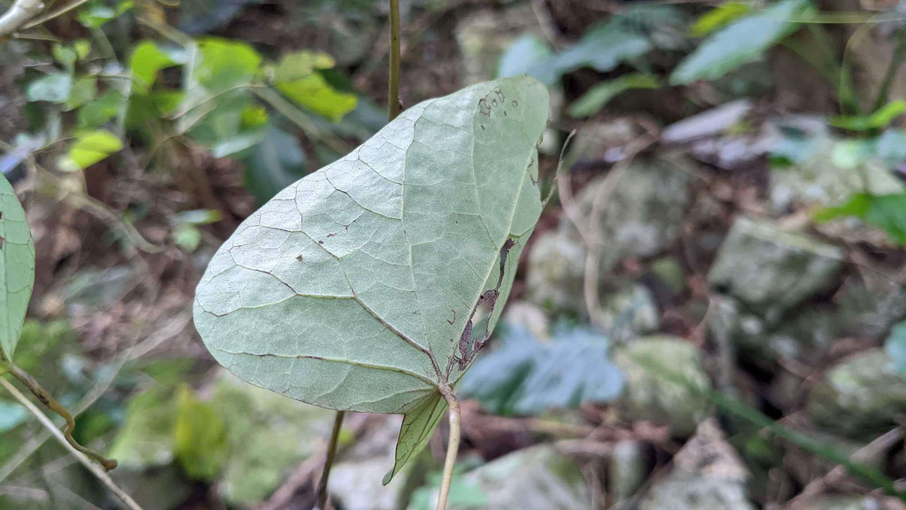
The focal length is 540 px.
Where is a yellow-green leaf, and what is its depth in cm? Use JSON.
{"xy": [319, 96], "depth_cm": 28.2}
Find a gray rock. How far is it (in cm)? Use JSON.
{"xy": [530, 481], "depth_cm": 47.3}
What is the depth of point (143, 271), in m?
0.695
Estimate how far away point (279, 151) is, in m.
0.451
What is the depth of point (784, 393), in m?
0.571
